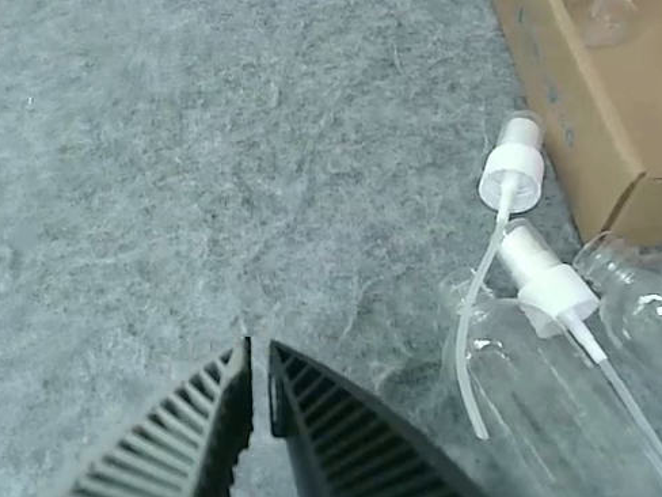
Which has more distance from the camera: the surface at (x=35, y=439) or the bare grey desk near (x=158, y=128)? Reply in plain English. The bare grey desk near (x=158, y=128) lies farther out.
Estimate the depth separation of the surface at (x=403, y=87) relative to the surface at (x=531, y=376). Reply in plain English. Approximately 5.7 centimetres.
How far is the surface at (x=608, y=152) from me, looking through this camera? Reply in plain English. Around 19.8 centimetres.
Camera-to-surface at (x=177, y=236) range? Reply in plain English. Maybe 23.7 centimetres.
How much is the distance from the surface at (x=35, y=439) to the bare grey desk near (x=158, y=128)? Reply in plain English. roughly 13.1 centimetres
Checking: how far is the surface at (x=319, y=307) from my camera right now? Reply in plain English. 21.8 centimetres.
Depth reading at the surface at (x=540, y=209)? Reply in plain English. Its depth is about 23.3 centimetres.
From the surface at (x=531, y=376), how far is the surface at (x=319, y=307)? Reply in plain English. 7.4 centimetres or so.
